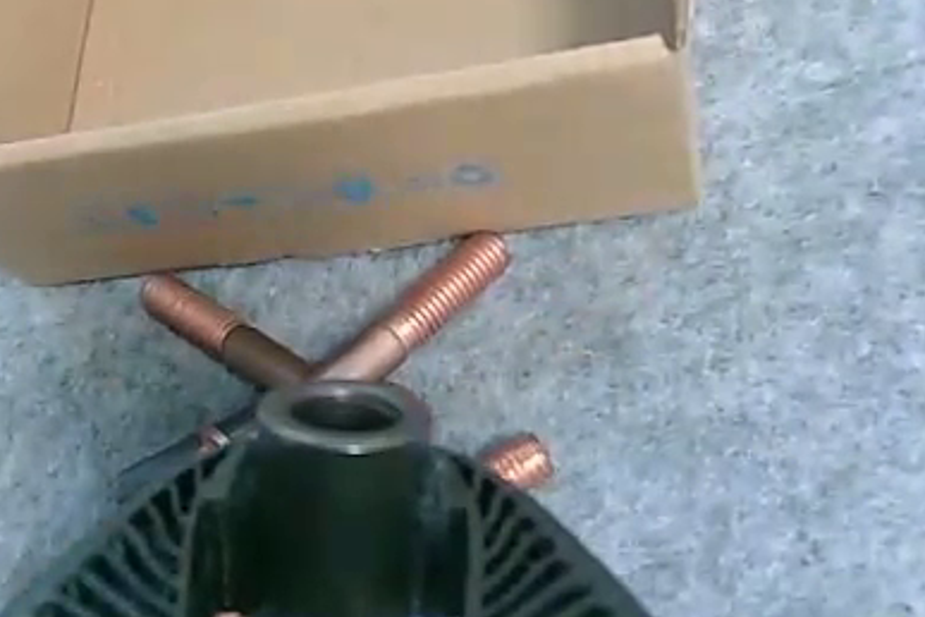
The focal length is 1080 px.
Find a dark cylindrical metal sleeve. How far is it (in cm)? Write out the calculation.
Position in the image: (335, 460)
Endpoints: (254, 563), (421, 563)
Span in the image = 421 - 254 = 167 px
Real span: about 1.8 cm
Distance from the camera = focal length * real span / span in the image = 1080 * 1.8 / 167 = 11.6 cm
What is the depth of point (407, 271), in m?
0.22
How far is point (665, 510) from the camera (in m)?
0.19
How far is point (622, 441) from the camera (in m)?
0.19
